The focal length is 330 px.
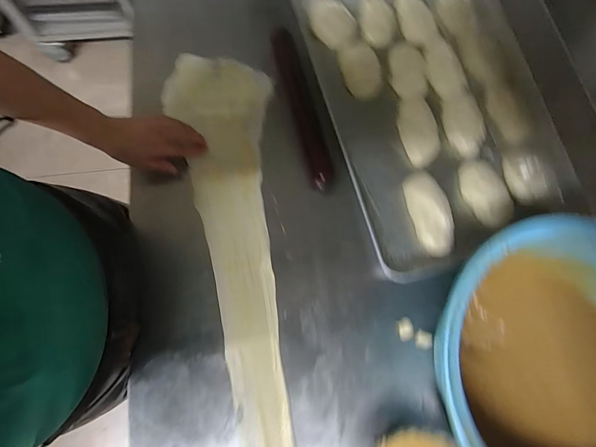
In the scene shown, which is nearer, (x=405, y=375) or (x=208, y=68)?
(x=405, y=375)

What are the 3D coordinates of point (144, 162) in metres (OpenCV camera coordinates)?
(-0.242, -0.097, 0.517)

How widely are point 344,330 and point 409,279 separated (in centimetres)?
12.4

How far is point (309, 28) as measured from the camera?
653 millimetres

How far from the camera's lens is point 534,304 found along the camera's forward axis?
1.650 ft

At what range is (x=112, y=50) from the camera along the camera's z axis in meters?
1.61

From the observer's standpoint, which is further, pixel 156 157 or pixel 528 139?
pixel 528 139

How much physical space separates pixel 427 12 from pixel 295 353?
2.329ft

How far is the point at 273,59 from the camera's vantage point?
24.15 inches

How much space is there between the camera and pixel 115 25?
4.977 feet

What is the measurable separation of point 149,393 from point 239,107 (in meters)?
0.48

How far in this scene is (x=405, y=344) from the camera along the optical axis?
49.6 centimetres

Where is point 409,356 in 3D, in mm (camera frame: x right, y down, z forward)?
(167, 200, 491)

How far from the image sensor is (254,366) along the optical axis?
0.47 metres

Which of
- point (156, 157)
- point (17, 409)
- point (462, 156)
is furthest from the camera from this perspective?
point (462, 156)

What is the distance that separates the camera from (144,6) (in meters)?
0.78

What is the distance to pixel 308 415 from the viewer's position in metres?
0.46

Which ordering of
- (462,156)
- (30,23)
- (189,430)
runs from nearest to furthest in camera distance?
(189,430), (462,156), (30,23)

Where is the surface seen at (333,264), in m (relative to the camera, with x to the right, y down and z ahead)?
(0.058, 0.067, 0.531)

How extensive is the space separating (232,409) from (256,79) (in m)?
0.55

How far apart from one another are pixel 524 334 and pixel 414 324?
6.67 inches

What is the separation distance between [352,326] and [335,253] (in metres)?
0.12
